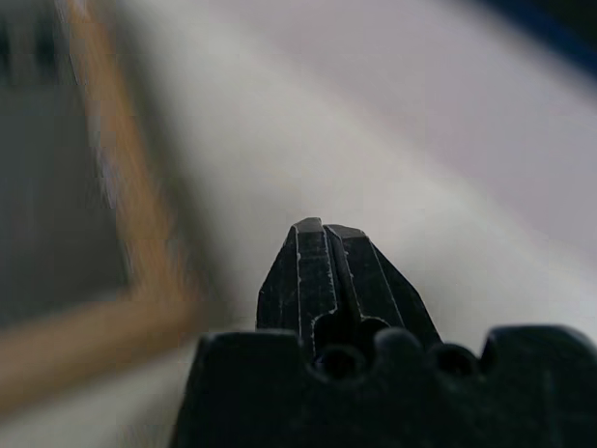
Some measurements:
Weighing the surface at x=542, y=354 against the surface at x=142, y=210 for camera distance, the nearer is the surface at x=542, y=354.
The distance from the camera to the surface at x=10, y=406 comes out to 8 cm.
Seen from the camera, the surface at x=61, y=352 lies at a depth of 8 cm.
